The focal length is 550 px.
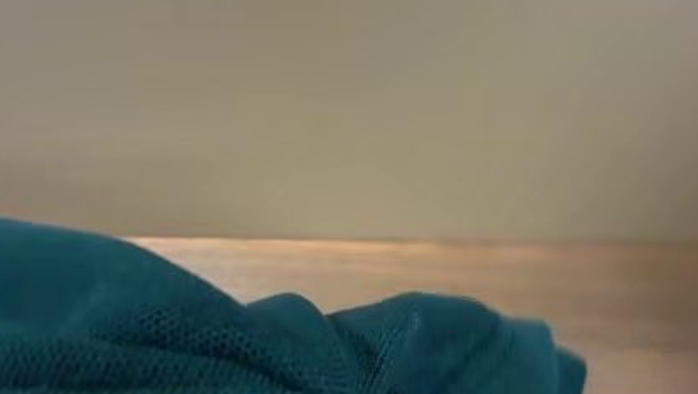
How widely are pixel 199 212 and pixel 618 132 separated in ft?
1.568

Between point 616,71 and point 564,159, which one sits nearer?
point 616,71

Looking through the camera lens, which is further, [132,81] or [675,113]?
[132,81]

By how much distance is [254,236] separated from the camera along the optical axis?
70.4 cm

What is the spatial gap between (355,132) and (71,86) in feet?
0.949

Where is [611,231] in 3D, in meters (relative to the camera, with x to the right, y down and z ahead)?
(0.296, 0.039, 0.613)

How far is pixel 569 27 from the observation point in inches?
17.00

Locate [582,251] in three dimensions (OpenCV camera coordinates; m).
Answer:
(0.269, 0.063, 0.624)

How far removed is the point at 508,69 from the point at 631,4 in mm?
103

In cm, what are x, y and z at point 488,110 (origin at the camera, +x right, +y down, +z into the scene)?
(12.9, -8.0, 50.5)

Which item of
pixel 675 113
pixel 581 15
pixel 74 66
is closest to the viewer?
pixel 581 15

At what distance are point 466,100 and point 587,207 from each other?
0.202m

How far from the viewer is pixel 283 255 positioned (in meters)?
0.680

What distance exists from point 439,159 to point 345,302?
0.195 m

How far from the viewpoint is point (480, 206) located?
607mm

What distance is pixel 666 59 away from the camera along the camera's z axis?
1.449 feet

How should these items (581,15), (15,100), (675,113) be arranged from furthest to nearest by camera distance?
(15,100) → (675,113) → (581,15)

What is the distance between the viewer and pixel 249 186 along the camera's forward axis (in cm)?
62.9

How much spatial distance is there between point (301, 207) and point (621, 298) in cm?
36.6

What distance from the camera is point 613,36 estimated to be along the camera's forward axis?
43.2 cm

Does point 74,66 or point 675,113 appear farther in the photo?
point 74,66

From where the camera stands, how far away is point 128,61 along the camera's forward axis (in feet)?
1.681

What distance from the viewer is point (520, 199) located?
0.592 m
